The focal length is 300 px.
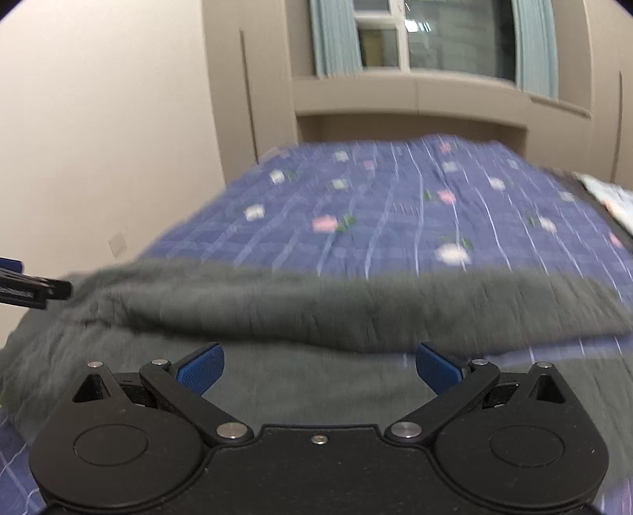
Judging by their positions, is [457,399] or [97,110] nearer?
[457,399]

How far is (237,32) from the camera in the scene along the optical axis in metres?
1.348

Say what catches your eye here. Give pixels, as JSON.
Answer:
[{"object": "curtained window", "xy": [428, 35]}]

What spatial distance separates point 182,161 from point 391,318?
1.607m

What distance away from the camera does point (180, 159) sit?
146.7 centimetres

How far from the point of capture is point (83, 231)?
93.2 cm

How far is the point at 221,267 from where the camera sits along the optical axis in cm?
39.7

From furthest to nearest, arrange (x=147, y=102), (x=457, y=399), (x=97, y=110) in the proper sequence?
(x=147, y=102) → (x=97, y=110) → (x=457, y=399)

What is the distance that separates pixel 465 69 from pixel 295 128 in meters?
1.450

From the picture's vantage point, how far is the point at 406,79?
1326mm

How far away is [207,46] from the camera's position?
4.662 feet

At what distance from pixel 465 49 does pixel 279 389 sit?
8.299ft

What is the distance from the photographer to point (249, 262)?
416 mm

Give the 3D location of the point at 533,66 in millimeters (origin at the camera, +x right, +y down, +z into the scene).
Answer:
(1467, -1340, 1290)

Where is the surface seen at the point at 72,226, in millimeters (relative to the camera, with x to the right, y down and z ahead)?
(-966, -138, 871)

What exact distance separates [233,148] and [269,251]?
1.575 m

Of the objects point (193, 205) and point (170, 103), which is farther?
point (193, 205)

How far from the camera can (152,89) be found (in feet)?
3.776
